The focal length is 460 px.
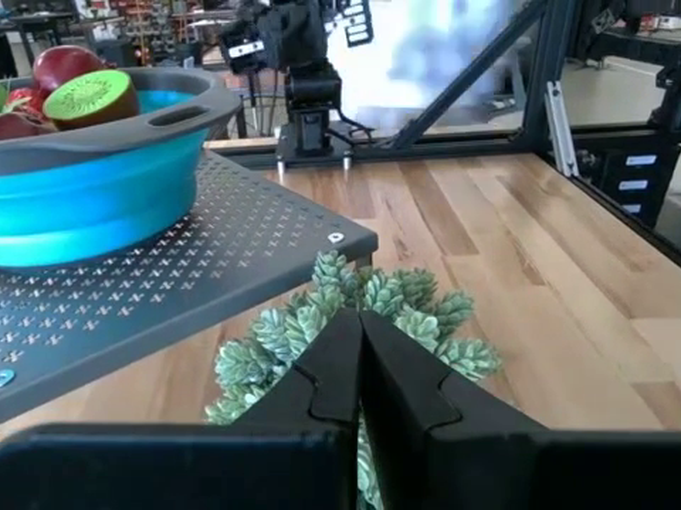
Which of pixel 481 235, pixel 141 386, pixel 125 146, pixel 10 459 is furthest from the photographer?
pixel 481 235

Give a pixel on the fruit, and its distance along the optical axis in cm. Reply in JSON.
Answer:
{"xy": [57, 98], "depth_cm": 27.0}

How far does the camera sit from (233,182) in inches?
14.62

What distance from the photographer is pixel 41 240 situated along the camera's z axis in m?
0.232

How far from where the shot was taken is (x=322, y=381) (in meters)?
0.069

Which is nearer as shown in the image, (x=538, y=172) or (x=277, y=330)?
(x=277, y=330)

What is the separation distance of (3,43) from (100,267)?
473.4cm

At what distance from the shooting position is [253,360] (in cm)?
22.0

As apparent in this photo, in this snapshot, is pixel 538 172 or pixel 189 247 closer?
pixel 189 247

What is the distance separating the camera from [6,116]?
0.690 feet

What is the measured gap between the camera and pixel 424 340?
18.6 cm

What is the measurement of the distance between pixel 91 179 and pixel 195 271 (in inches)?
2.81

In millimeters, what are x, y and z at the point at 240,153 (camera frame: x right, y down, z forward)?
(-190, -191, 861)

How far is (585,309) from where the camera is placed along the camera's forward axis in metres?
0.443

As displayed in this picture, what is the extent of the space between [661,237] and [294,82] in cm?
54.6

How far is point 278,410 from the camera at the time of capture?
2.40 inches

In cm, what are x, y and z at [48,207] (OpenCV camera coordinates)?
(-14.3, -2.3, 21.7)
